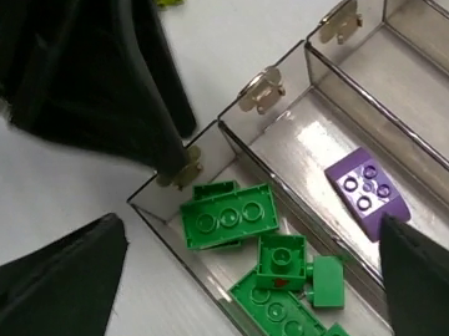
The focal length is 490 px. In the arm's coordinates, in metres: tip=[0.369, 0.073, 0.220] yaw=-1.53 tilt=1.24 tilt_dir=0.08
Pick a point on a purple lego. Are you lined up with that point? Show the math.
Purple lego: at (364, 187)
Going straight down, the gripper lands at: (298, 292)
Error right in the image ≈ 0.047 m
Error up in the image ≈ 0.070 m
Image right, in the arm's axes = (cos(yaw), sin(yaw)) = (cos(-1.53), sin(-1.53)) = (0.041, -0.999)
Image up, in the arm's axes = (-sin(yaw), cos(yaw)) = (0.999, 0.041)
Move = error right × image right + error up × image up = 0.047 × (0.041, -0.999) + 0.070 × (0.999, 0.041) = (0.072, -0.044) m
Target = tip + move = (0.369, 0.073) + (0.072, -0.044) = (0.441, 0.029) m
Distance to move = √(0.072² + (-0.044)²) = 0.084 m
Lined up (within 0.02 m)? 0.084 ≥ 0.02, so no
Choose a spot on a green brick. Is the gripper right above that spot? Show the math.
Green brick: at (217, 220)
Going straight down, the gripper lands at: (298, 292)
Error right in the image ≈ -0.053 m
Error up in the image ≈ 0.046 m
Image right, in the arm's axes = (cos(yaw), sin(yaw)) = (cos(-1.53), sin(-1.53)) = (0.041, -0.999)
Image up, in the arm's axes = (-sin(yaw), cos(yaw)) = (0.999, 0.041)
Move = error right × image right + error up × image up = -0.053 × (0.041, -0.999) + 0.046 × (0.999, 0.041) = (0.044, 0.055) m
Target = tip + move = (0.369, 0.073) + (0.044, 0.055) = (0.413, 0.128) m
Distance to move = √(0.044² + 0.055²) = 0.070 m
Lined up (within 0.02 m)? 0.070 ≥ 0.02, so no
